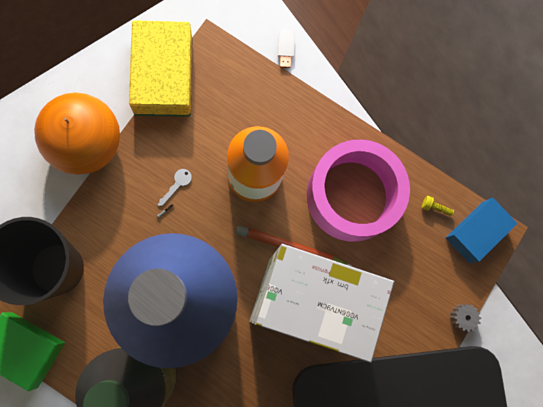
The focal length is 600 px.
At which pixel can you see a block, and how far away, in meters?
(26, 351), 0.574 meters

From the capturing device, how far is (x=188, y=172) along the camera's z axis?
0.645 m

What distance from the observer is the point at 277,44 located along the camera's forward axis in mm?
677

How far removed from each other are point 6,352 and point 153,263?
0.992 ft

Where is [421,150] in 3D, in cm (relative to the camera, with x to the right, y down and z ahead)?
(35.4, -12.6, 141.5)

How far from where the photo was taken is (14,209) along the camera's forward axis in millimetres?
630

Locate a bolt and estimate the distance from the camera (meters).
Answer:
[436,206], 0.650 meters

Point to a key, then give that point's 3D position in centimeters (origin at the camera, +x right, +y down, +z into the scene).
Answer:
[178,182], at (-9.9, -2.2, 64.2)

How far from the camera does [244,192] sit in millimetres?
608

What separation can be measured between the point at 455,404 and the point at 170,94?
0.435 meters

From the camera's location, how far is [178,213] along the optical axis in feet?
2.099

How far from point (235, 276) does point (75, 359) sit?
18.2cm

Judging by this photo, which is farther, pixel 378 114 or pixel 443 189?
pixel 378 114

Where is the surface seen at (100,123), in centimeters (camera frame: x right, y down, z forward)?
(-16.6, -7.8, 58.3)

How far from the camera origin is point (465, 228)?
2.070 feet

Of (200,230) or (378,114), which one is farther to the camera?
(378,114)

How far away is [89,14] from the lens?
40.97 inches

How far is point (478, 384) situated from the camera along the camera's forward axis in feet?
2.033

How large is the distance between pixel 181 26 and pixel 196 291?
14.89 inches
